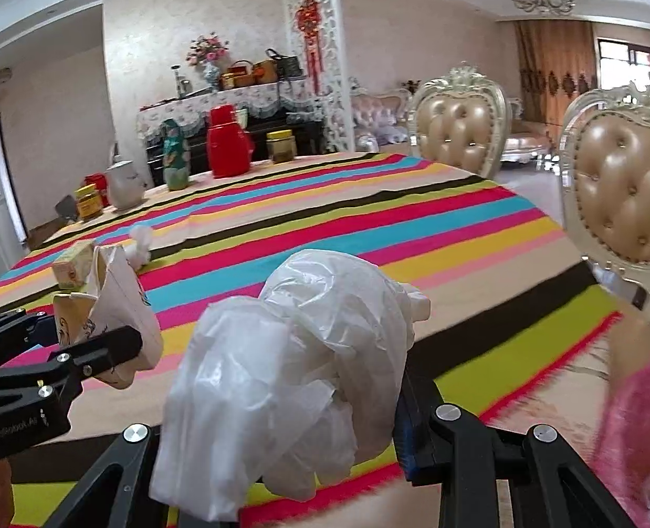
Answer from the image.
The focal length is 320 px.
true distance the spot at pixel (414, 399) to the spot at pixel (112, 107)	3173 mm
the spot at pixel (104, 145) range from camera	2886 mm
farther from camera (the spot at pixel (287, 73) vs the spot at pixel (414, 399))	the spot at pixel (287, 73)
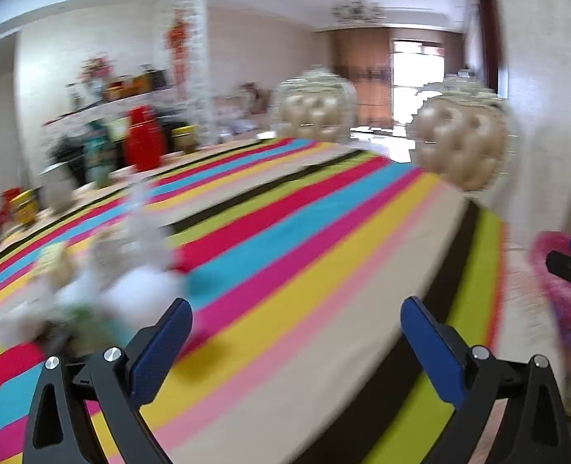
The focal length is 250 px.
true distance the spot at pixel (141, 62) to the spot at pixel (283, 98)	2142 mm
the spot at pixel (389, 356) range from camera	182 mm
farther from camera (the spot at pixel (282, 259) vs the spot at pixel (99, 197))	the spot at pixel (99, 197)
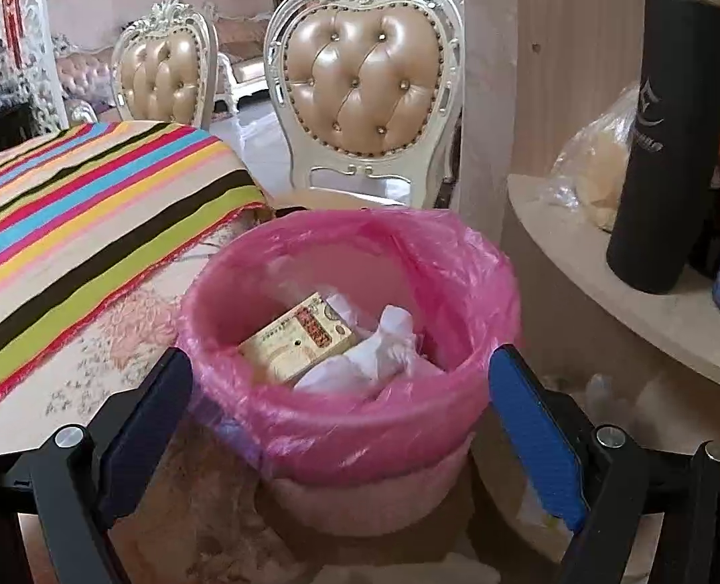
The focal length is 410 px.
true distance the spot at pixel (307, 198) to the spot at pixel (496, 227)	637 mm
the spot at pixel (238, 230) range from camera	394 mm
farther from camera (the spot at pixel (485, 130) vs the spot at pixel (621, 33))	the spot at pixel (485, 130)
